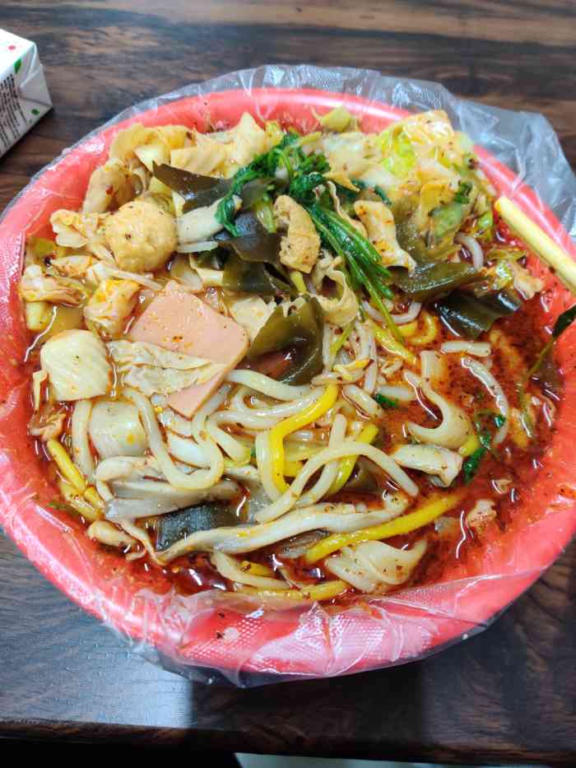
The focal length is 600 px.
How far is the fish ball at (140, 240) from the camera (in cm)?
24.4
